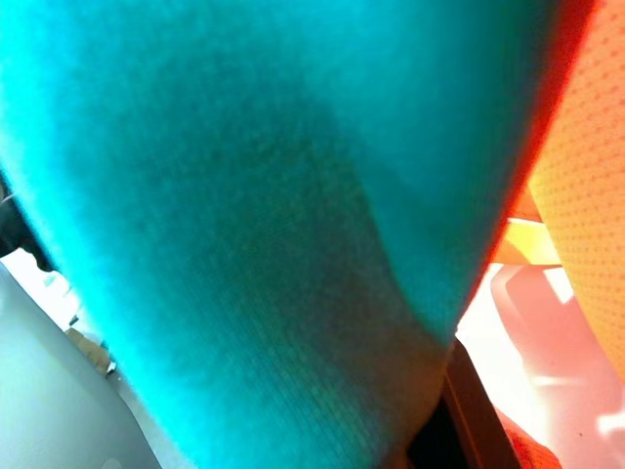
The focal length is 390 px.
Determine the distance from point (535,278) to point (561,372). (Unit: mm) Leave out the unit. 58
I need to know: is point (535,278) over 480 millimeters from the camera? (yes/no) no
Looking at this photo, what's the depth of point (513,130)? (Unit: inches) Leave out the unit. 2.0
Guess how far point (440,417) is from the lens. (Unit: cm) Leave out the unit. 6.1
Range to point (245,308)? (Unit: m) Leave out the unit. 0.049
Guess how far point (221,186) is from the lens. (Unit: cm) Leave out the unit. 4.5
